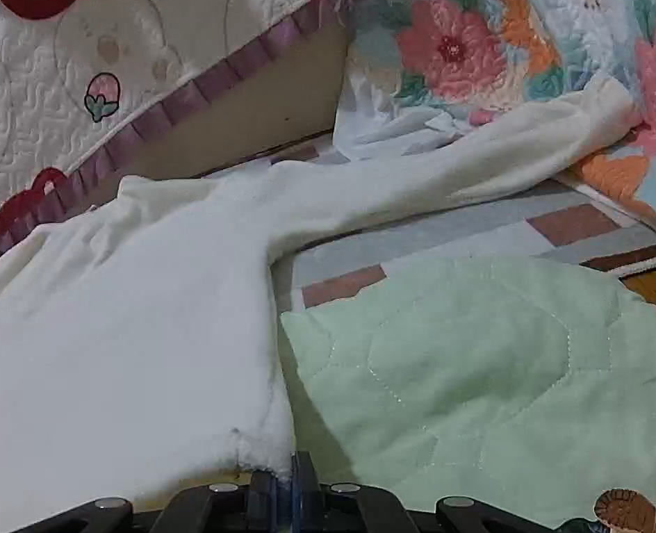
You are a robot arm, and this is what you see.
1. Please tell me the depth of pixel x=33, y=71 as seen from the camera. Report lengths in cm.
69.9
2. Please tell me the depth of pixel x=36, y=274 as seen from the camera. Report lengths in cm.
61.5
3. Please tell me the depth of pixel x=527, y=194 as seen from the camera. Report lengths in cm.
46.8
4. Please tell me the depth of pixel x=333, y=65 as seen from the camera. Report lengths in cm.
76.8
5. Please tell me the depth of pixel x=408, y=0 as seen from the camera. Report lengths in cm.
69.6
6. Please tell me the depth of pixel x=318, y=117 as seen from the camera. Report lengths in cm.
81.0
